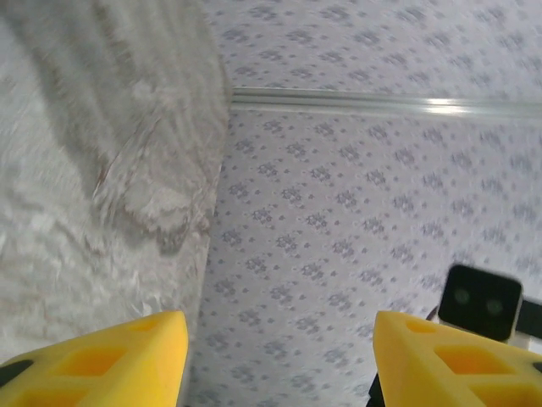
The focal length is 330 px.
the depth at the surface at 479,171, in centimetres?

Roughly 76.8 centimetres

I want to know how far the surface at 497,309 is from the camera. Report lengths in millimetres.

Roughly 203 millimetres

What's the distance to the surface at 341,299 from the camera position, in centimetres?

Roughly 73.1 centimetres

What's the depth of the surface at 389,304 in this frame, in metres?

Roughly 0.718 metres

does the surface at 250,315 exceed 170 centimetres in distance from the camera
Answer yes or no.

No

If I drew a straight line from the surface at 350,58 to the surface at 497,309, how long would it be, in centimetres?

Roughly 62.0 centimetres

